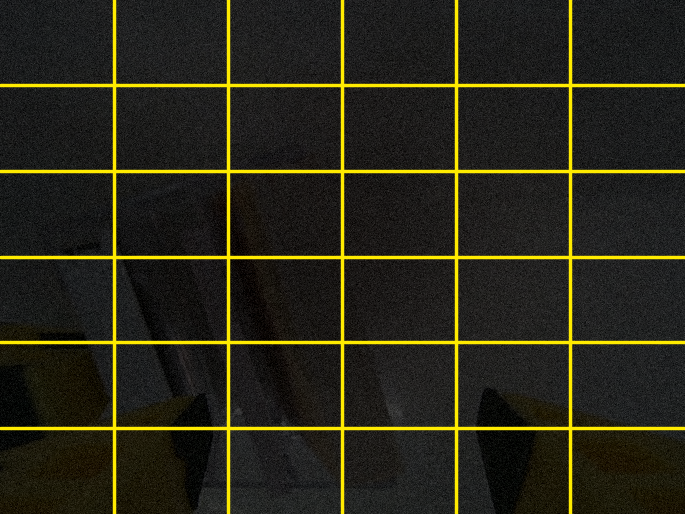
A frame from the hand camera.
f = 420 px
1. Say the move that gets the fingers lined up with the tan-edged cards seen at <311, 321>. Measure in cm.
left: 0.8; up: 1.5
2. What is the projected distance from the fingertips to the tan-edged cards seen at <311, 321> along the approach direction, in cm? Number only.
1.5
